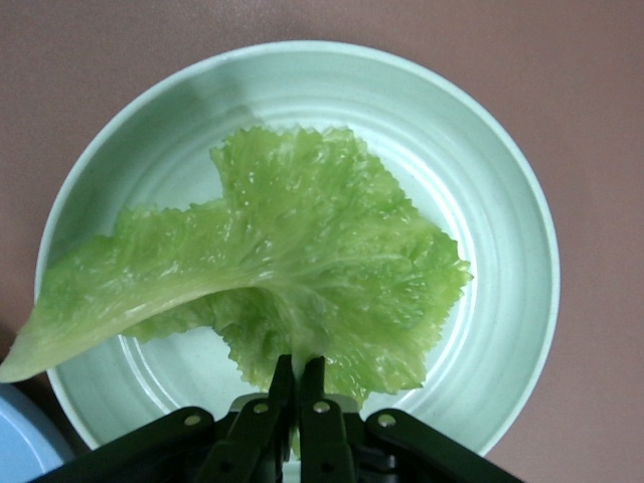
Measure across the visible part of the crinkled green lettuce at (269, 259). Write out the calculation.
Real size ≈ 14.8 cm
Edges: (77, 249), (467, 270)
Size in the image = √((467 - 77)² + (270 - 249)²) = 391 px
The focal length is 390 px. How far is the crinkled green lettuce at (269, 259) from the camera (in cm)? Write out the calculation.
Distance from the camera = focal length × real size / size in the image = 390 × 14.8 / 391 = 14.8 cm
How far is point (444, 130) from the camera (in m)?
0.145
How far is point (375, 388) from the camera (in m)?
0.151
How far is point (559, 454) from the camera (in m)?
0.211
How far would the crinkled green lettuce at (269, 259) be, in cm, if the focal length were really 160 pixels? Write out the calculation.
Distance from the camera = focal length × real size / size in the image = 160 × 14.8 / 391 = 6.1 cm
